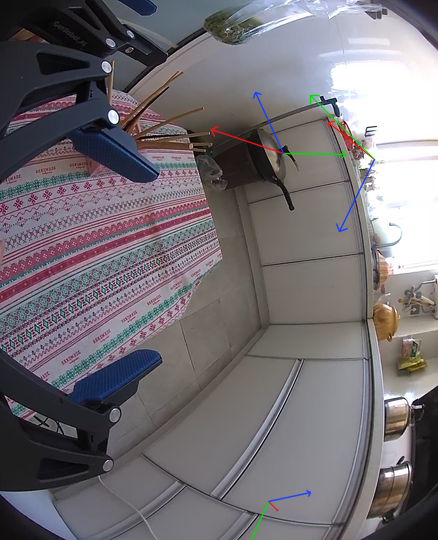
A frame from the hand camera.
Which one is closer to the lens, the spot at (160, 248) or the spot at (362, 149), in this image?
the spot at (160, 248)
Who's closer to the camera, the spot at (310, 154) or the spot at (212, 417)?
the spot at (212, 417)
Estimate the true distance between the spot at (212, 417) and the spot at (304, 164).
1313 mm
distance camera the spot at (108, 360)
312 mm
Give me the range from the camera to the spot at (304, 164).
1008 mm
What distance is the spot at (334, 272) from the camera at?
1047 mm
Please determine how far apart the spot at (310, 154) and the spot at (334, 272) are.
692 mm
